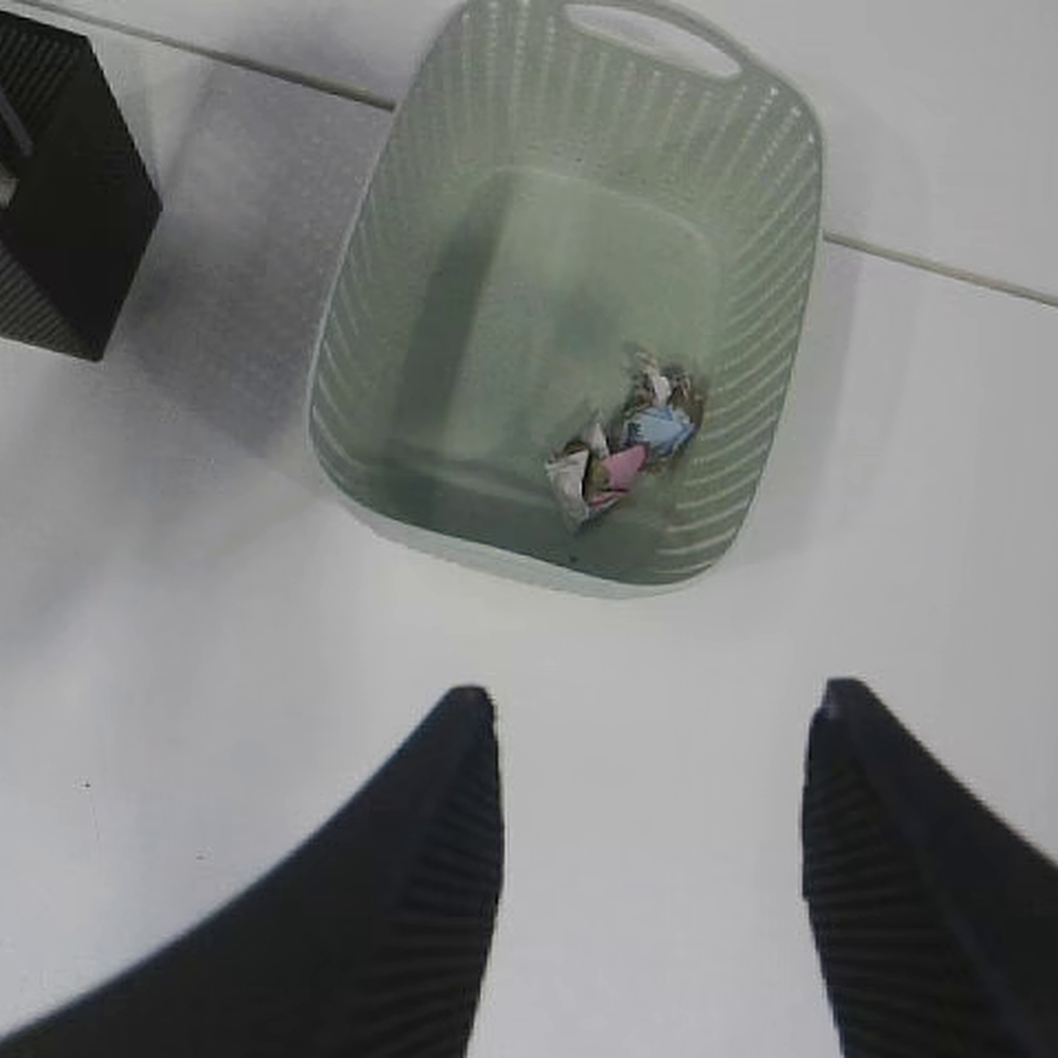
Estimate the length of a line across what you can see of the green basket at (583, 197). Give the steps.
Physical size ≈ 15.9 cm
Opposite edges: (356, 223), (797, 349)
Size in pixels = √((797 − 356)² + (349 − 223)²) = 459 px
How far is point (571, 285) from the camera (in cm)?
46.7
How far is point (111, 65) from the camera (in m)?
0.452
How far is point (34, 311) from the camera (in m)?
0.375
